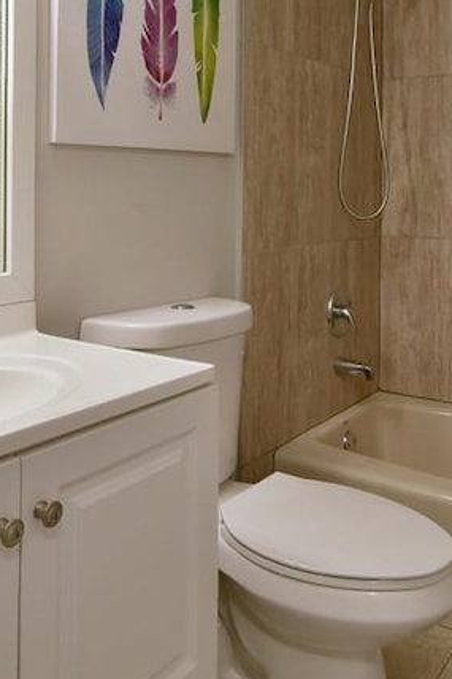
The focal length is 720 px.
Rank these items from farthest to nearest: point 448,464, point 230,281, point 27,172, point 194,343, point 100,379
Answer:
point 448,464, point 230,281, point 194,343, point 27,172, point 100,379

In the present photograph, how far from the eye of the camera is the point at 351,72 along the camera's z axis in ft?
8.00

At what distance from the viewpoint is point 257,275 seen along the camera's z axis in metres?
2.10

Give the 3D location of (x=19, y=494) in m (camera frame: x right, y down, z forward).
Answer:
(-0.24, 0.17, 0.91)

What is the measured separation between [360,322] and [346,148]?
0.65 metres

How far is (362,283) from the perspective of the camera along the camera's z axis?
2692mm

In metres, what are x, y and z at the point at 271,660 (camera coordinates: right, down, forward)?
(0.10, 0.64, 1.69)

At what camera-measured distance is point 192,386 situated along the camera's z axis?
115 cm

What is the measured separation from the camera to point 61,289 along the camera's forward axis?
5.13ft

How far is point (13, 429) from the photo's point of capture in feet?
2.92

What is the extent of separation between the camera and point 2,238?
1409 mm

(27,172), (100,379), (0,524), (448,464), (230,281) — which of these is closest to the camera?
(0,524)

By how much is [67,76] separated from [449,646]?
67.8 inches

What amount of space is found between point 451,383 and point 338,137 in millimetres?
1016

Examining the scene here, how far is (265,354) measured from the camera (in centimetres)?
216

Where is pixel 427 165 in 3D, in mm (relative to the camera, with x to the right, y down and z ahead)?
(771, -664, 2653)

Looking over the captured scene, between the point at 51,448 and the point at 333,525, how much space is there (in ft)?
2.77

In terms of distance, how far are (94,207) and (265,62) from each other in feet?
2.53

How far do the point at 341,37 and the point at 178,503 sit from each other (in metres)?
1.83

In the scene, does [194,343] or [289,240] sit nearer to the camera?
[194,343]

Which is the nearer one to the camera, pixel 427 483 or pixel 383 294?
pixel 427 483

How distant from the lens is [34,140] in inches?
55.9

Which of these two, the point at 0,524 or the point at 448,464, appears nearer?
the point at 0,524
